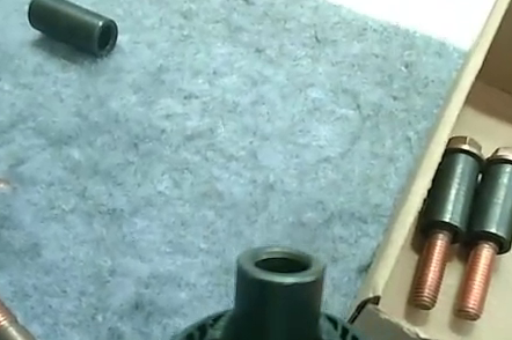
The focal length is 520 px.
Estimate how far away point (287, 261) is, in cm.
11.9
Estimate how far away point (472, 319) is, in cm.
19.3
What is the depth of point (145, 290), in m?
0.192
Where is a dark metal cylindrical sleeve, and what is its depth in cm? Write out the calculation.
Pixel: (73, 24)
Edge pixels: (64, 42), (80, 6)
Span in the image = √((80 − 64)² + (42 − 6)²) = 39 px
Real span ≈ 1.7 cm
Depth = focal length × real span ÷ span in the image = 520 × 1.7 ÷ 39 = 22.7 cm
